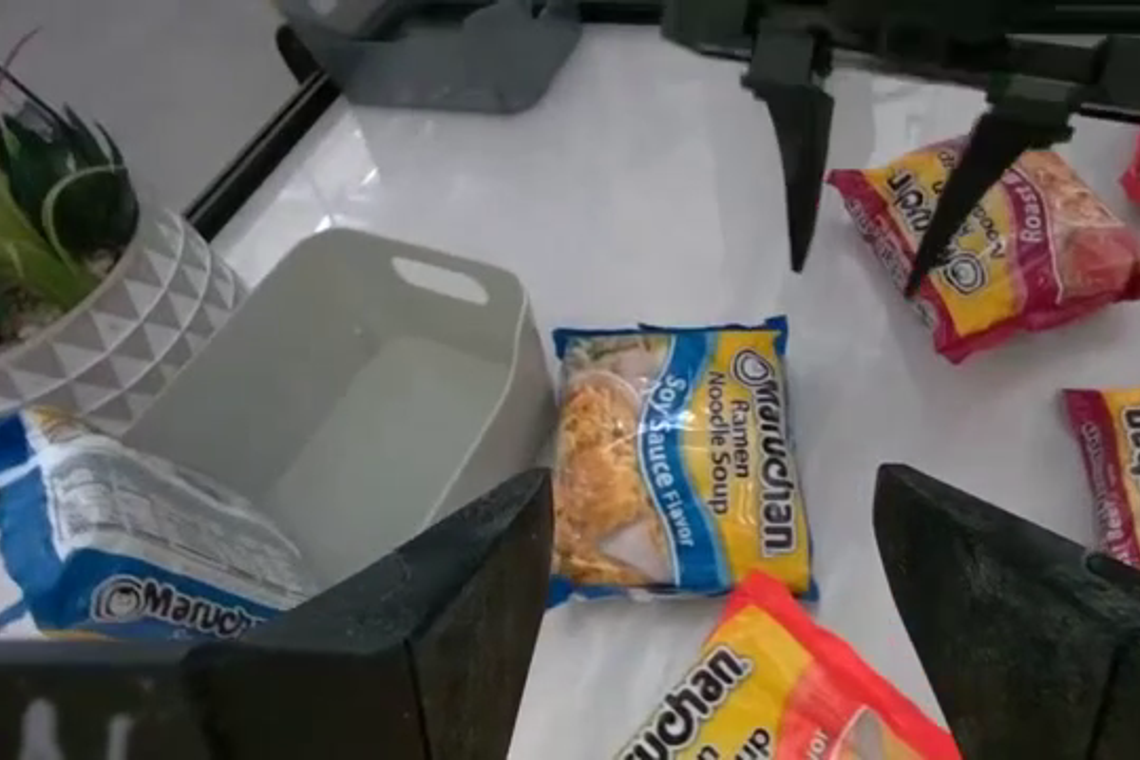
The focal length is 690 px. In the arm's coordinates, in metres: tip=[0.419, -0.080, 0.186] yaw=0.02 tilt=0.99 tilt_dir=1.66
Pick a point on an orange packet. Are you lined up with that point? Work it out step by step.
Orange packet: at (788, 676)
Where the gripper would land, going straight down: (740, 710)
Error right in the image ≈ 0.017 m
Error up in the image ≈ 0.011 m
Image right, in the arm's axes = (cos(yaw), sin(yaw)) = (cos(0.02), sin(0.02)) = (1.000, 0.020)
Image up, in the arm's axes = (-sin(yaw), cos(yaw)) = (-0.020, 1.000)
Move = error right · image right + error up · image up = 0.017 · (1.000, 0.020) + 0.011 · (-0.020, 1.000) = (0.017, 0.011) m
Target = tip + move = (0.419, -0.080) + (0.017, 0.011) = (0.436, -0.069) m
Distance to move = √(0.017² + 0.011²) = 0.02025 m
Lined up (within 0.02 m)? 0.02025 ≥ 0.02, so no
